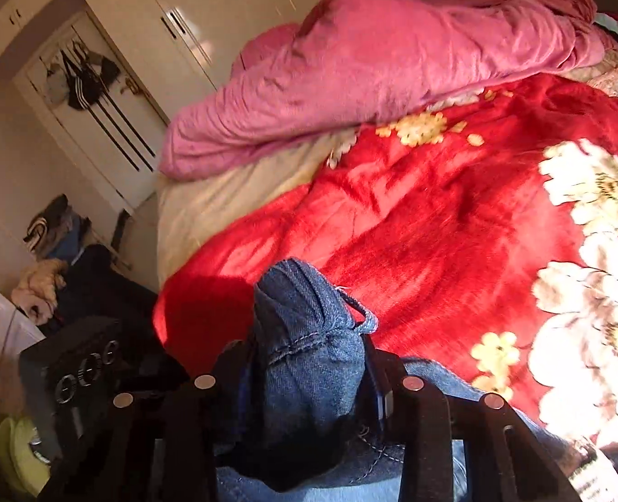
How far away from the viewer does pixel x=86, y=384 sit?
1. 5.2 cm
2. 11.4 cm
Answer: 2
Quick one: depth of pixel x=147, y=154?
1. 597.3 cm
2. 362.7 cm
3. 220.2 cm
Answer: 3
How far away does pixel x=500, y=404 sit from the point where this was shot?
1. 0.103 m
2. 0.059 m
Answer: 2
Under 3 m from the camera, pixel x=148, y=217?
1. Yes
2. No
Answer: 1
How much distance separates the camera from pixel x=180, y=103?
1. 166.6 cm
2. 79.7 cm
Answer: 1
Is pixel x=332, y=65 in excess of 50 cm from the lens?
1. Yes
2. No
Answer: 2
